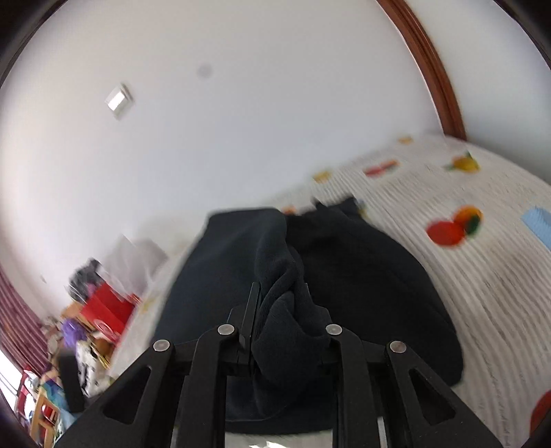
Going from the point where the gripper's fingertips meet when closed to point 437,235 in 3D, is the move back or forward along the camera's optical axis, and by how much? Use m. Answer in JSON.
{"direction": "forward", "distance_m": 0.067}

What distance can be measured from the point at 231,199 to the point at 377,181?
383 mm

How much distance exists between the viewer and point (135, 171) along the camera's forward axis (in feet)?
1.75

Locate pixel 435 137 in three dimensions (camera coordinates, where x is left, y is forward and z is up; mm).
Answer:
(-387, 380, 241)

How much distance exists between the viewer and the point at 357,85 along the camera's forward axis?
0.41m

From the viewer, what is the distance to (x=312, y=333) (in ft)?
0.27

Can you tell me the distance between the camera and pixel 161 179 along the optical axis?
54.8 centimetres

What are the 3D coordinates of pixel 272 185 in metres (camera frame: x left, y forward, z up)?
(0.017, 0.555, 0.131)

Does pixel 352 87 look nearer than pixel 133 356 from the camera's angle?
No

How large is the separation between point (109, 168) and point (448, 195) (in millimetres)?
876

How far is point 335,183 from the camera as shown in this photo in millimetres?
447

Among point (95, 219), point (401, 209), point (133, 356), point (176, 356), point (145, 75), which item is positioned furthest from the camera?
point (95, 219)

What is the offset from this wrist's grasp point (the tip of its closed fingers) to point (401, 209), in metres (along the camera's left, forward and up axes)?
(-0.174, 0.138, 0.073)

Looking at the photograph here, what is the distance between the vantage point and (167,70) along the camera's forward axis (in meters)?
0.39

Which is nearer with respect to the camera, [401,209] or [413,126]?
[401,209]

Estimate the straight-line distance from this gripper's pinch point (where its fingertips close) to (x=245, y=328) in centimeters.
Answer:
5.1

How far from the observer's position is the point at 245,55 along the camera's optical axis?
38.0 centimetres

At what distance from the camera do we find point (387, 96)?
0.41 meters

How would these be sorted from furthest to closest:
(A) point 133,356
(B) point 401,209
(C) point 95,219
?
(C) point 95,219
(A) point 133,356
(B) point 401,209

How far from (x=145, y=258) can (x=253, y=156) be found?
1.624ft

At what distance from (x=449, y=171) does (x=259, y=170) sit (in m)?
0.44

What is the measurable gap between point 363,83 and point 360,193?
1.037ft

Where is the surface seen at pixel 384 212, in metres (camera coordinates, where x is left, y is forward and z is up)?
(-0.154, 0.282, 0.033)

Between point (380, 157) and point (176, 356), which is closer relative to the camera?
point (176, 356)

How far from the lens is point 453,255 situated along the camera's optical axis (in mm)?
164

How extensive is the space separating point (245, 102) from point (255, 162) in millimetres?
162

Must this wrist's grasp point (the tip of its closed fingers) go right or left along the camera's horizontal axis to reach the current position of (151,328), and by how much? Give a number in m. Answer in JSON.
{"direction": "left", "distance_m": 0.269}
